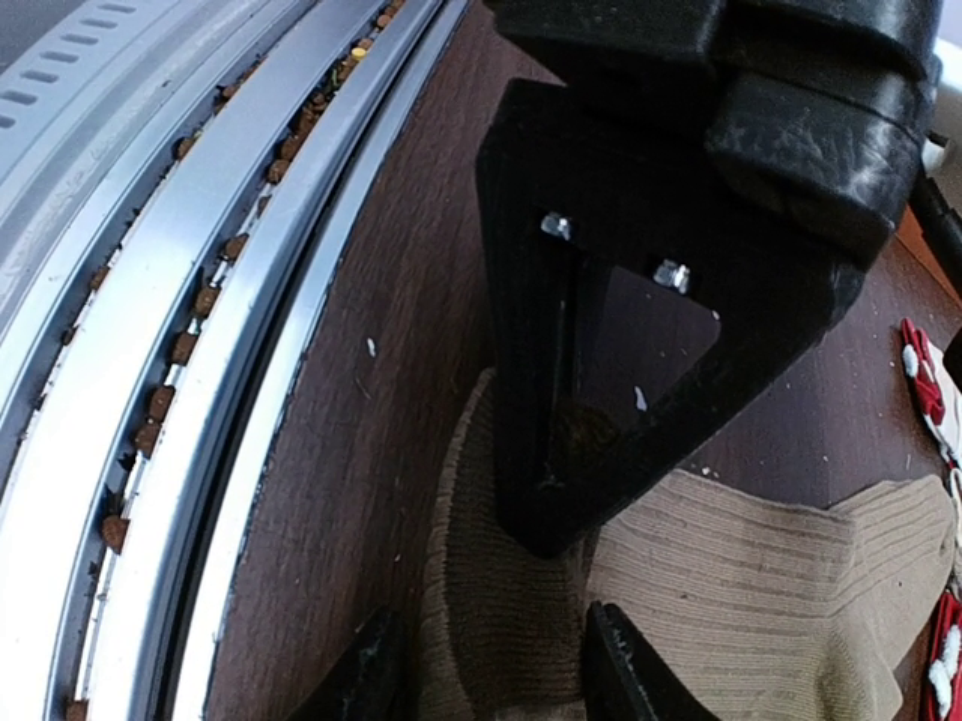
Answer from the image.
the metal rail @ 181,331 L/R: left
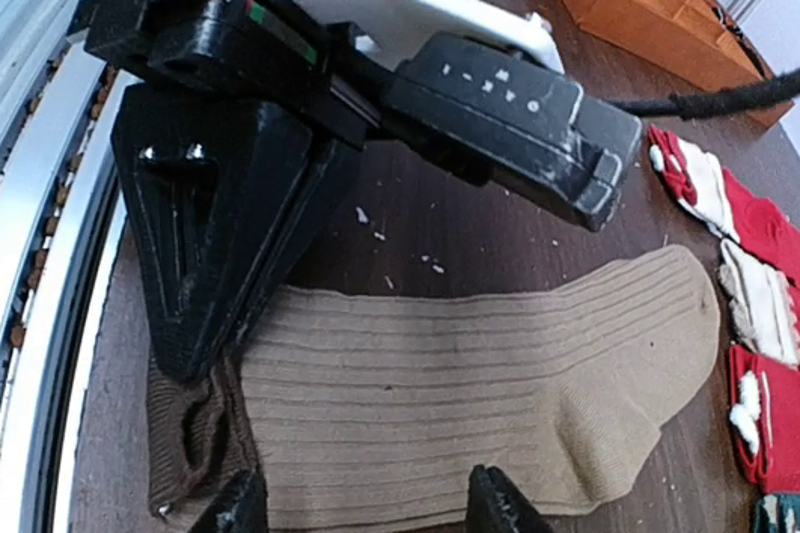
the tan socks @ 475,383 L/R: right
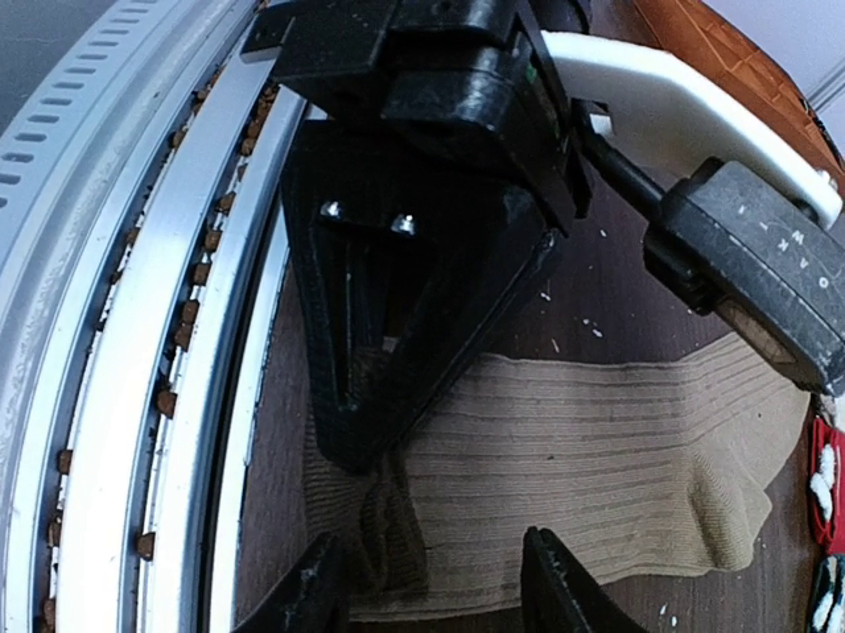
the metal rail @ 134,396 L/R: left
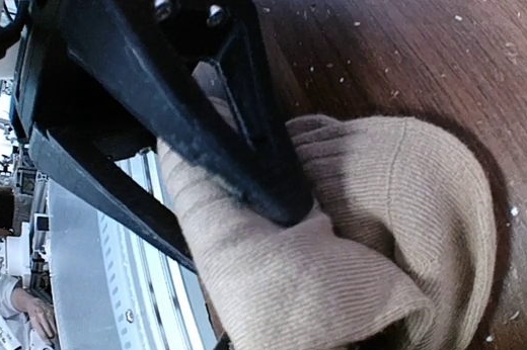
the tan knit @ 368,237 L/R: right
